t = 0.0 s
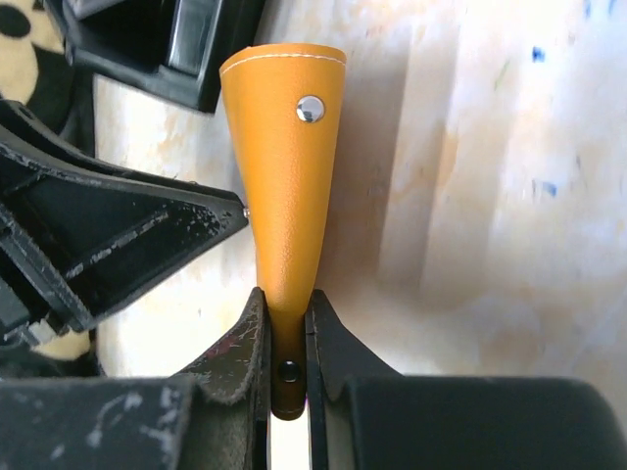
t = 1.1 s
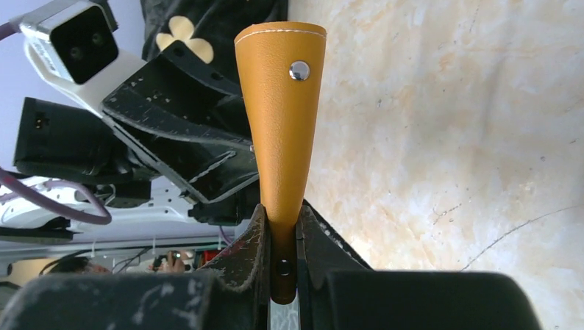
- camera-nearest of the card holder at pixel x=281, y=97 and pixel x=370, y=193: the card holder at pixel x=281, y=97
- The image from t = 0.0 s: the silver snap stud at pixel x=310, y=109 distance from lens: 11 centimeters
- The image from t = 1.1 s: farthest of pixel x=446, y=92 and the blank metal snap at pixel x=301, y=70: pixel x=446, y=92
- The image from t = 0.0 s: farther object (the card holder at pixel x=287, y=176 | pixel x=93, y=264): pixel x=93, y=264
